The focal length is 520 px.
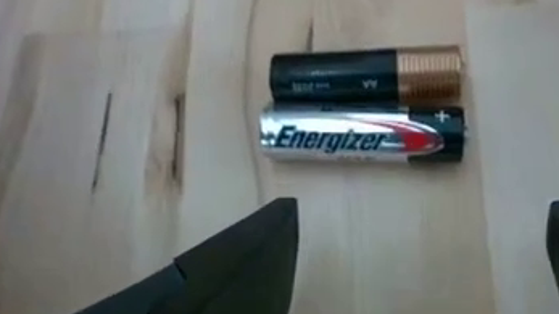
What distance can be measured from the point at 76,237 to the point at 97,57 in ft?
0.171

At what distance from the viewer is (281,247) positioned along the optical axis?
93mm

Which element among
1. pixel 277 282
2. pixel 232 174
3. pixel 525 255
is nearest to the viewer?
pixel 277 282

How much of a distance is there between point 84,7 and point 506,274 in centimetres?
14.2

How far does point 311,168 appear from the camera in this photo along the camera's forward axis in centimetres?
13.5

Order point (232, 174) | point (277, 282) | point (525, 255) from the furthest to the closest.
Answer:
1. point (232, 174)
2. point (525, 255)
3. point (277, 282)

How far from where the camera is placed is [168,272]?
76mm

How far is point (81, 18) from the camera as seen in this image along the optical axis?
166 millimetres

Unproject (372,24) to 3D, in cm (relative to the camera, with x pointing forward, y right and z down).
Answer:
(14.5, 2.7, -3.8)

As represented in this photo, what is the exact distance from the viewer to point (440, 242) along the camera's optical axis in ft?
0.397

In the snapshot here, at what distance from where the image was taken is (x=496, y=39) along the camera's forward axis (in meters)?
0.135

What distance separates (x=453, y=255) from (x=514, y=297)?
0.054ft

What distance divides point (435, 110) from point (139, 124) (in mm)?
80

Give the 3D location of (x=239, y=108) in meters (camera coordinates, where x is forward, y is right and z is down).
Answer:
(0.145, -0.010, -0.013)

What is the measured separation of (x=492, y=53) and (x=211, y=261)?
9.7 cm

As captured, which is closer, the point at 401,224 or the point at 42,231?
the point at 401,224

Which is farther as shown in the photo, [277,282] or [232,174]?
[232,174]

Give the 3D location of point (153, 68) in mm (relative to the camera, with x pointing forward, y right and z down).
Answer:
(155, -35, -25)

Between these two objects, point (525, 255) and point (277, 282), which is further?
point (525, 255)

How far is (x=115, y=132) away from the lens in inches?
5.92

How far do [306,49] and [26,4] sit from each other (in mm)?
89

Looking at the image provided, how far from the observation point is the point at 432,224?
12.3 centimetres

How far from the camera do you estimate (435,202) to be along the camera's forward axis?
124mm
